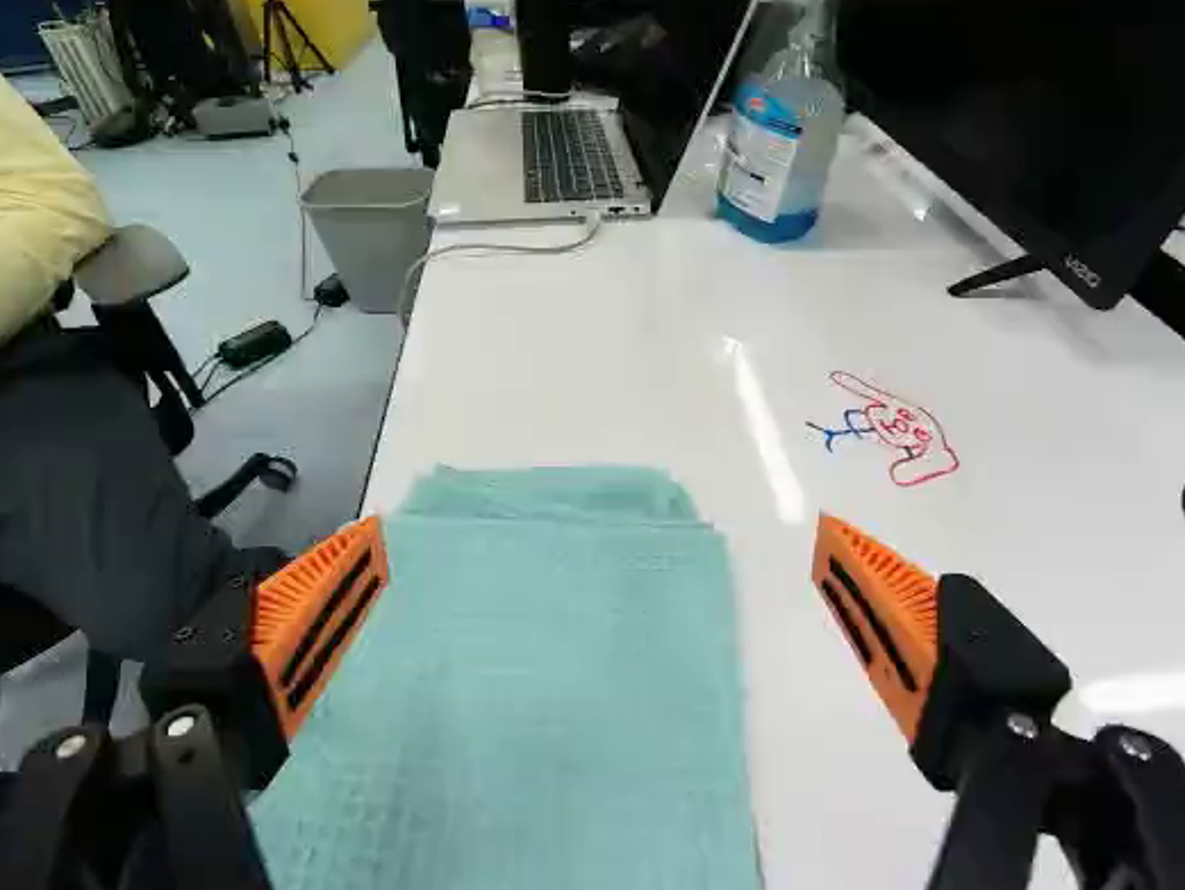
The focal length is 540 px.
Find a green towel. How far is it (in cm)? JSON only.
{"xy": [515, 763], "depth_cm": 20.7}
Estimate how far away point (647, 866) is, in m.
0.19
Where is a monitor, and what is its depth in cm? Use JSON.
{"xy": [1065, 19], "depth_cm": 37.2}
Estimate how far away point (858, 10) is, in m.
0.64
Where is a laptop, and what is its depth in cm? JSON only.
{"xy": [519, 162], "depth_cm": 61.0}
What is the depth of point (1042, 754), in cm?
9.7
